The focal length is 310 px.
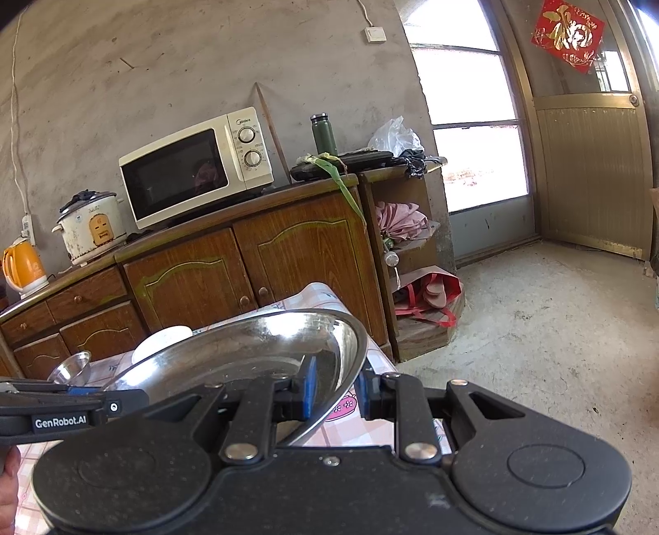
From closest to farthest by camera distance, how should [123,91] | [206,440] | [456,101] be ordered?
[206,440] < [123,91] < [456,101]

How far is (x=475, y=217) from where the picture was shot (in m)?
1.667

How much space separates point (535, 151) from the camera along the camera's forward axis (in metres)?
1.521

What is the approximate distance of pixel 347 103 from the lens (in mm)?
1171

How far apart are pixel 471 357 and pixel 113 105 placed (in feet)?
5.995

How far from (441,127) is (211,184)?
1.297m

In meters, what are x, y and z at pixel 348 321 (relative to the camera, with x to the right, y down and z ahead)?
(0.010, 0.018, 0.176)

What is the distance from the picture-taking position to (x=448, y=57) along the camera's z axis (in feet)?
4.371

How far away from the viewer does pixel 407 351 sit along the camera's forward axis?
108.8 centimetres

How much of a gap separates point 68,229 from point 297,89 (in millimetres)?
1068

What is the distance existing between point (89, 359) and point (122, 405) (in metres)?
0.639

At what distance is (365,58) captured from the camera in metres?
1.108

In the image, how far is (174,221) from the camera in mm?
857

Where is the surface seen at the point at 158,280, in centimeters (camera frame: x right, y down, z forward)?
(-50.2, -2.7, 80.0)

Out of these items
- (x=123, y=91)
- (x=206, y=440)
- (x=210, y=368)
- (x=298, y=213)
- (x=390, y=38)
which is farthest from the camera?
(x=390, y=38)

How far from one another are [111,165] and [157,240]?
69.8 cm

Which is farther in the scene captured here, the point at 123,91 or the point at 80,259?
the point at 123,91

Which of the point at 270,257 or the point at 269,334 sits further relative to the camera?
the point at 270,257

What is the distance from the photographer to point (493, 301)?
1282 millimetres

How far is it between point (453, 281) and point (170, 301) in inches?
40.03

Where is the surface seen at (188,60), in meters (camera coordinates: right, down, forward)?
(-0.616, -0.997, 0.954)

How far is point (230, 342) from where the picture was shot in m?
0.208

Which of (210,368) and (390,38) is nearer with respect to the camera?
(210,368)
